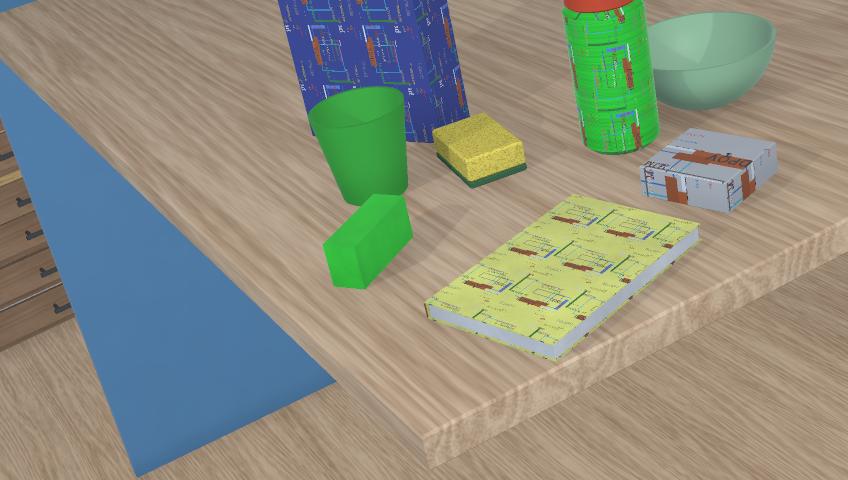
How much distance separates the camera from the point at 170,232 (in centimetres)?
227.8

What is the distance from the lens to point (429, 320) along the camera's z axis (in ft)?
3.368

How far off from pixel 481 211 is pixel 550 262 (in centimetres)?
14.2

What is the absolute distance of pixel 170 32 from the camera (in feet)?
5.820

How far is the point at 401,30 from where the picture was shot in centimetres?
125.6

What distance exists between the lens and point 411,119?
51.35 inches

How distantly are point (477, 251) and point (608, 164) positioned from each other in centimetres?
16.7

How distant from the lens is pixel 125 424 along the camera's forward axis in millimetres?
2359

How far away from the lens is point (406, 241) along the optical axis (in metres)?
1.139

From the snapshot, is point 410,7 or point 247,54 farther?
point 247,54

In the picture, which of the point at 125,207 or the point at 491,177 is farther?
the point at 125,207

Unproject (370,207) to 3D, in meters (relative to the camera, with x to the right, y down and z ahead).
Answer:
(-0.044, -0.027, 1.124)

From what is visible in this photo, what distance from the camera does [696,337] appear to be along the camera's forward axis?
8.022ft

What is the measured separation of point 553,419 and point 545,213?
1229 mm

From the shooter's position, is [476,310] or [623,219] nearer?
[476,310]

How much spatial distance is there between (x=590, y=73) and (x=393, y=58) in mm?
205

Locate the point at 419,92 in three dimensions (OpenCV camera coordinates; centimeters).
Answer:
(-0.4, -13.9, 128.2)
